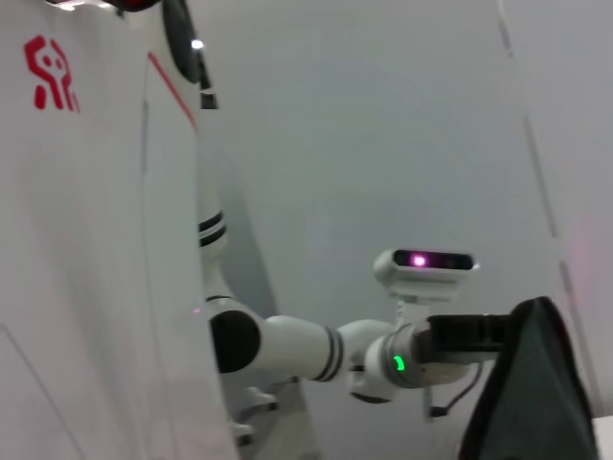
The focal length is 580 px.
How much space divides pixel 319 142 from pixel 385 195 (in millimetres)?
117

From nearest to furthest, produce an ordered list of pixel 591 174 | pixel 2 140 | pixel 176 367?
pixel 2 140 → pixel 176 367 → pixel 591 174

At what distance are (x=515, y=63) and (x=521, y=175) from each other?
5.57 inches

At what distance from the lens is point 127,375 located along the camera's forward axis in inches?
9.57

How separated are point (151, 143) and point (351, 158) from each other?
1.669 feet

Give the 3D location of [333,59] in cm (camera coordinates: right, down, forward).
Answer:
(2.8, -23.1, 78.3)

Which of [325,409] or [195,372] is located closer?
[195,372]

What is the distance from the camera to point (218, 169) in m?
0.836

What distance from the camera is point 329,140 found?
799 mm

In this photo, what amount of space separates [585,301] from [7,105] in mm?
733

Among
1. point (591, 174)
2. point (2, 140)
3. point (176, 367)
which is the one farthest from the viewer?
point (591, 174)

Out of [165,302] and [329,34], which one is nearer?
[165,302]

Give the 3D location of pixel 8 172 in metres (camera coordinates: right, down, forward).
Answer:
(-0.103, -0.020, 0.197)

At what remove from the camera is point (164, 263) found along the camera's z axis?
0.294 m

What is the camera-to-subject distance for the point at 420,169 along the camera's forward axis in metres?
0.780

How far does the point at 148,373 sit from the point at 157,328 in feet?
0.074

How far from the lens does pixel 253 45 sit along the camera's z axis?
0.800 meters

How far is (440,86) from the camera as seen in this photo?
2.495 feet

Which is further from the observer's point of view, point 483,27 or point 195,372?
point 483,27

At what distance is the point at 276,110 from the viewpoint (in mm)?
807

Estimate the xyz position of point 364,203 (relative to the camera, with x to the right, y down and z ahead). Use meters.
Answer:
(0.071, -0.039, 0.802)

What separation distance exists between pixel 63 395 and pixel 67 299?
34 mm

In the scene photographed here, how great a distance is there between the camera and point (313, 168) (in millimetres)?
809
